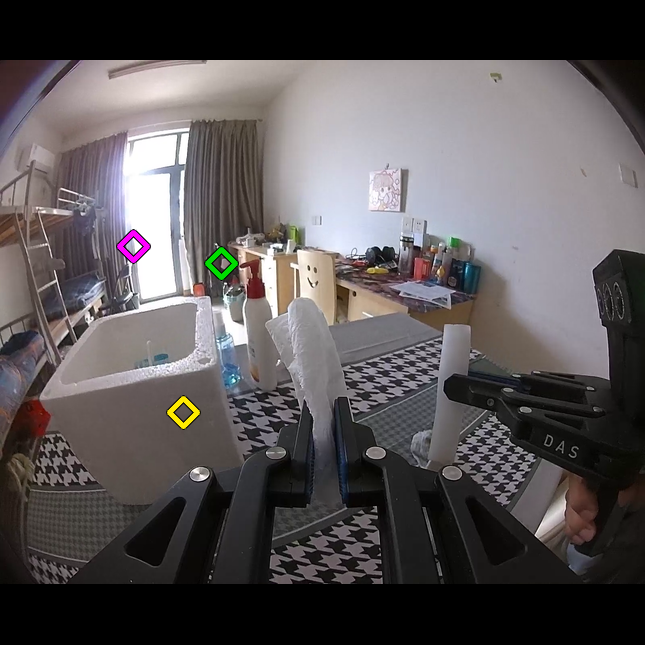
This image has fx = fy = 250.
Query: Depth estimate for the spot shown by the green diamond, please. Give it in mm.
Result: ~2737 mm
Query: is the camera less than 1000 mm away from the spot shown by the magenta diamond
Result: No
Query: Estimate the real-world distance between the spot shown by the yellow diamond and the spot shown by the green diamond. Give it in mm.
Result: ~2997 mm
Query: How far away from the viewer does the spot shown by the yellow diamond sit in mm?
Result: ~149 mm
